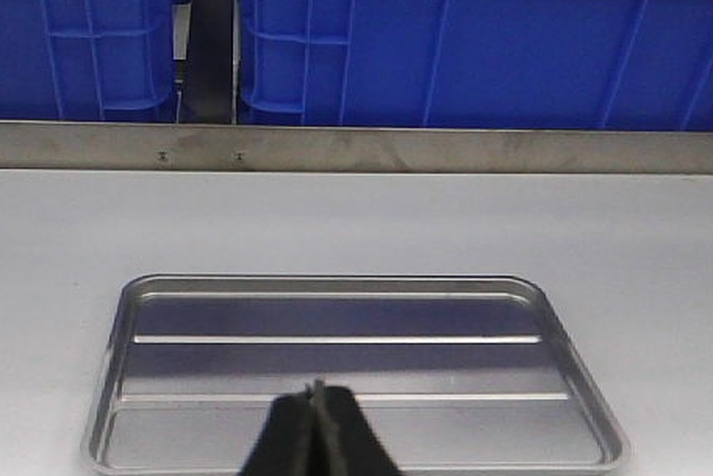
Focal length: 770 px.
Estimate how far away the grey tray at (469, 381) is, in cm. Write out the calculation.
True size ≈ 23.7 cm
Opposite edges: (100, 378), (590, 378)
Size in pixels = 590 − 100 = 490 px
Distance = focal length × true size / size in pixels = 770 × 23.7 / 490 = 37.2 cm
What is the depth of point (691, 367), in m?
0.40
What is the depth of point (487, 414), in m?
0.36
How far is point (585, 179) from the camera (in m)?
0.59
